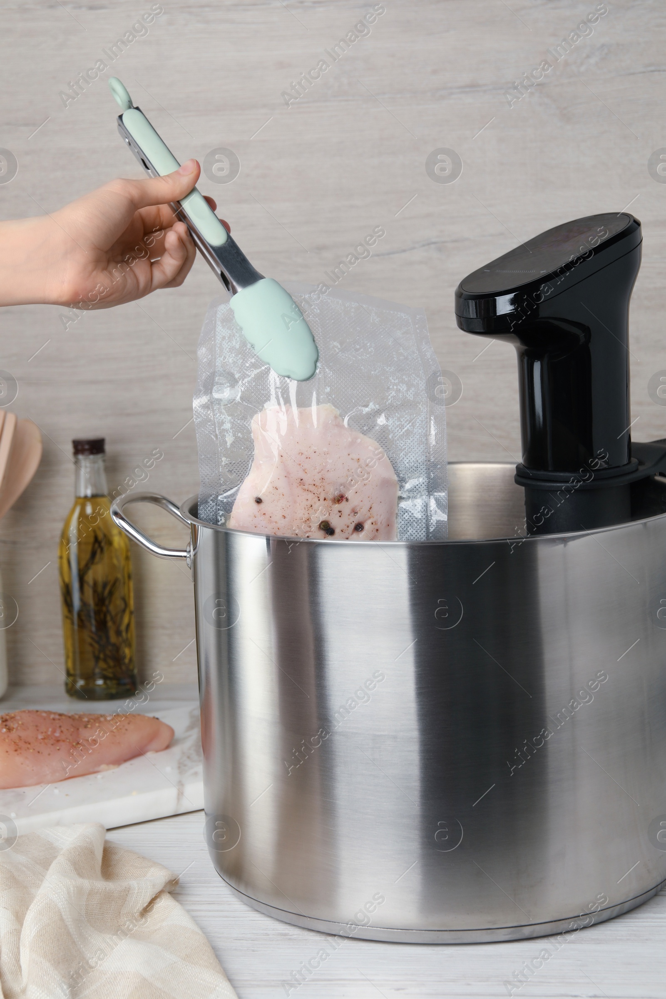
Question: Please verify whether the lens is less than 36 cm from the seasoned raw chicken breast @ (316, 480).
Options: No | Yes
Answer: No

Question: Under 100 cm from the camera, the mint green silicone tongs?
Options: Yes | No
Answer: Yes

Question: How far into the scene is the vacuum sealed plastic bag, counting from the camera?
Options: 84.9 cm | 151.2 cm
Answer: 84.9 cm

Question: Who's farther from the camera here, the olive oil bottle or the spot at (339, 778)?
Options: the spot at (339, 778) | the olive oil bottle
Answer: the olive oil bottle

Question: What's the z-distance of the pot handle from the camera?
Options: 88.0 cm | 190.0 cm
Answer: 88.0 cm

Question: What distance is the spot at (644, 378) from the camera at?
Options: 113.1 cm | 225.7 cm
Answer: 113.1 cm

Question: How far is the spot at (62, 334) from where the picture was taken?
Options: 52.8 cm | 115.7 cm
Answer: 115.7 cm

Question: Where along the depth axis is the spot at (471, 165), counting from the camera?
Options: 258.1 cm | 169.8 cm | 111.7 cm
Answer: 111.7 cm

